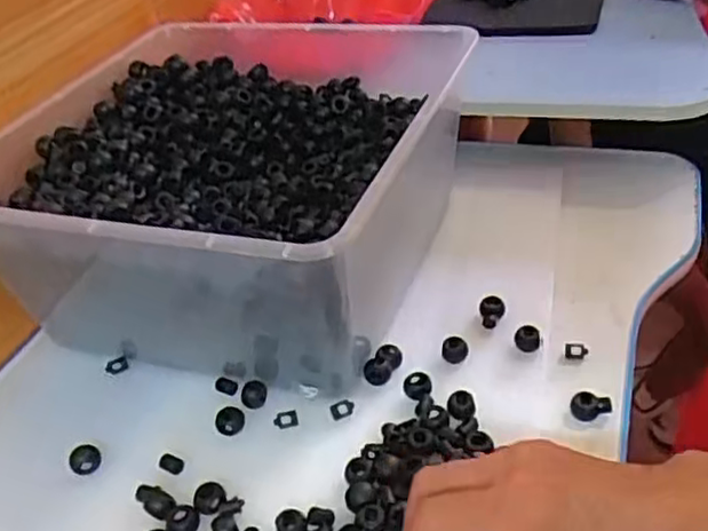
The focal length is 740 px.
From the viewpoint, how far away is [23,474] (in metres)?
0.474

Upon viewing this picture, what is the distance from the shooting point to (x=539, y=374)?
1.555ft

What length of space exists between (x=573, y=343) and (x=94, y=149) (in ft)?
1.207

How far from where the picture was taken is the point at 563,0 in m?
0.837

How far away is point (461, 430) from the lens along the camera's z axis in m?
0.435

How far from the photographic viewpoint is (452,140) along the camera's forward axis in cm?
72.1

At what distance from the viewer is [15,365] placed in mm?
552

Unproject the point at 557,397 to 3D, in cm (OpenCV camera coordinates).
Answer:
(12.7, 8.2, 45.8)

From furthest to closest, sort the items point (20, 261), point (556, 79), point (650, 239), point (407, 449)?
point (556, 79), point (650, 239), point (20, 261), point (407, 449)

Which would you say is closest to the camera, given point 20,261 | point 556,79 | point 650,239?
point 20,261

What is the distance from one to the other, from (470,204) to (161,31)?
31.8 centimetres

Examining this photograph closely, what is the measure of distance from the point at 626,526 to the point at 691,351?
828mm

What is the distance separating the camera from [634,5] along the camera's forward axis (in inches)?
31.58

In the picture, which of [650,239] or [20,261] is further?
[650,239]

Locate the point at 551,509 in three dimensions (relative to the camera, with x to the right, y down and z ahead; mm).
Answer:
(78, 96, 289)

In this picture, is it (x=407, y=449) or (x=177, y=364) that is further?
(x=177, y=364)

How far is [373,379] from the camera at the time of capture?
1.574ft

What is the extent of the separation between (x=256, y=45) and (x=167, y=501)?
42.3 cm

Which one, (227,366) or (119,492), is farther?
(227,366)

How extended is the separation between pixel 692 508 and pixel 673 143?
0.586m

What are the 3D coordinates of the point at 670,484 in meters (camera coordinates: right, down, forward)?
(0.128, 0.088, 0.294)

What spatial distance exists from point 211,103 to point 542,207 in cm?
29.6

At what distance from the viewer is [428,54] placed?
24.19 inches
